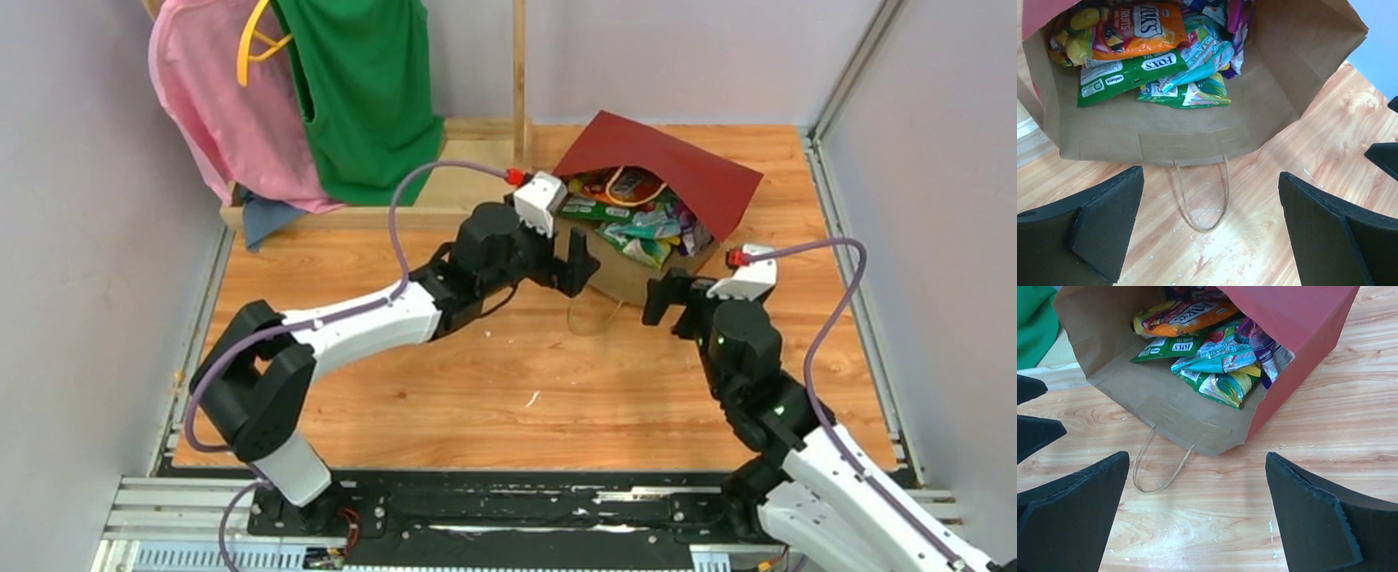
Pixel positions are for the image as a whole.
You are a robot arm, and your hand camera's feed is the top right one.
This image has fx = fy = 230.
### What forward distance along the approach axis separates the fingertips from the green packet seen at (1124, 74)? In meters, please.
0.165 meters.

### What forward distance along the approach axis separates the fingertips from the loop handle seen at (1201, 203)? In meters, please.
0.059 meters.

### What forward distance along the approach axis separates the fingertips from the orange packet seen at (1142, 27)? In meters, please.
0.196 meters.

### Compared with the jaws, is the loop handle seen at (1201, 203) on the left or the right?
Left.

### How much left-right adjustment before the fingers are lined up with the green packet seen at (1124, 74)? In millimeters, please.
Left by 109 millimeters.

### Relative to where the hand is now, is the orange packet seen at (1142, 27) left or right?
Left.

